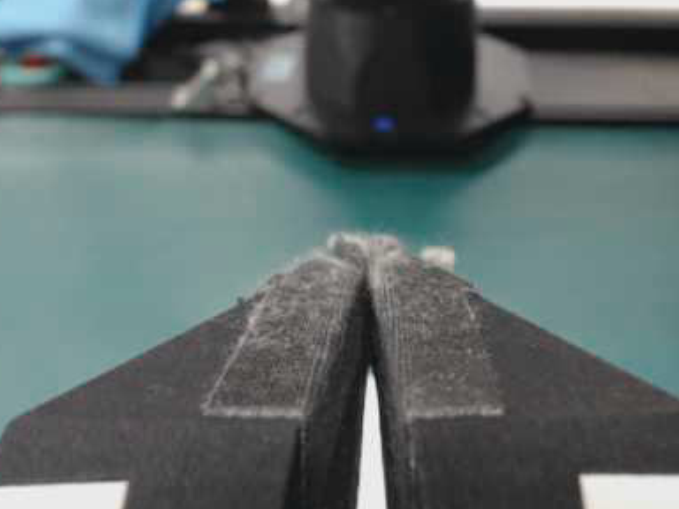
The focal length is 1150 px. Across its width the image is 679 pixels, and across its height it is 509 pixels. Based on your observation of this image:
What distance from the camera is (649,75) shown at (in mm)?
904

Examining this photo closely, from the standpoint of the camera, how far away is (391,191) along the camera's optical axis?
28.79 inches

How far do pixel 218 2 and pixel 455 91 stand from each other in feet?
0.853

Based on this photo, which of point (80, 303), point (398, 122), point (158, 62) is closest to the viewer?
point (80, 303)

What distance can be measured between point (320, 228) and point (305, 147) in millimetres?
101

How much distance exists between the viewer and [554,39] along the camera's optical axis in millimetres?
963

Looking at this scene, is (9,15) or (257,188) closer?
(257,188)

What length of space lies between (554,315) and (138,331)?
0.737 feet

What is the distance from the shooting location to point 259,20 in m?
0.924

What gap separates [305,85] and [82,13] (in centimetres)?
18.2

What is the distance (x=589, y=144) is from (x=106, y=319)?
1.163 ft

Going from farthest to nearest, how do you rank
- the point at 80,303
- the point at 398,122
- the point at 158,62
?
the point at 158,62
the point at 398,122
the point at 80,303

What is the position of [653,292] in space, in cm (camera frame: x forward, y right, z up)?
(64.2, 17.7, -2.2)

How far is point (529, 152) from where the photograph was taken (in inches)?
30.41

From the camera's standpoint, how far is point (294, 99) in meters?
0.790

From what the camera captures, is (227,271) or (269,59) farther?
(269,59)

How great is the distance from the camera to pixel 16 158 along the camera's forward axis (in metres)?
0.768

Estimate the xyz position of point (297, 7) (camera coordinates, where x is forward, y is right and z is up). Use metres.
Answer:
(0.951, -0.034, 0.204)

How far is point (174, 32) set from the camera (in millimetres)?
921

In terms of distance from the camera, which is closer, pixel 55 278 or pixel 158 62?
pixel 55 278

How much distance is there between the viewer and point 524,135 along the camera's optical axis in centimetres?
79.4

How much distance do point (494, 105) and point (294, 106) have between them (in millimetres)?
137

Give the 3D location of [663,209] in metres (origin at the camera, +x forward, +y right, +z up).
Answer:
(0.715, 0.204, 0.028)
